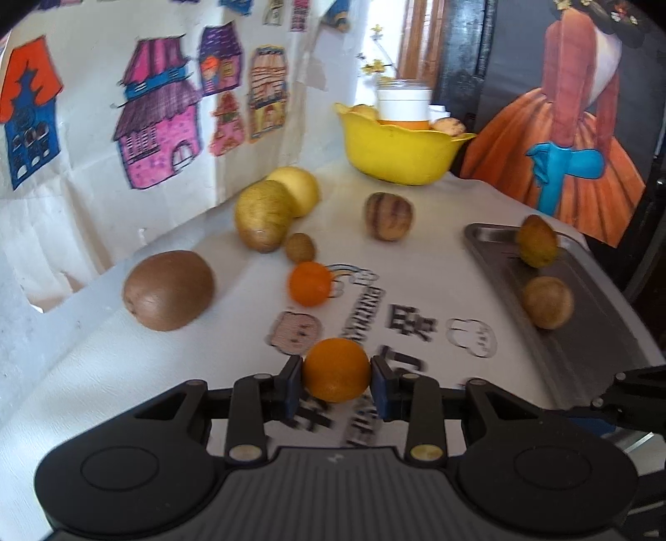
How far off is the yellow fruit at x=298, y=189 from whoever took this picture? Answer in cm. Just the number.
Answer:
29.2
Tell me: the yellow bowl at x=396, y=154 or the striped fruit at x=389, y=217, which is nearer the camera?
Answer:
striped fruit
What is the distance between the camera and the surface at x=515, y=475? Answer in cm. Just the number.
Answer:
4.7
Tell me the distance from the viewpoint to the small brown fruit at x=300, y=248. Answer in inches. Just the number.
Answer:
9.7
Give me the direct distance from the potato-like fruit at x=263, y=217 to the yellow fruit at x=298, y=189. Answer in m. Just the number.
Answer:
0.066
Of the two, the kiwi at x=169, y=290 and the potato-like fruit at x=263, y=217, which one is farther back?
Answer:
potato-like fruit
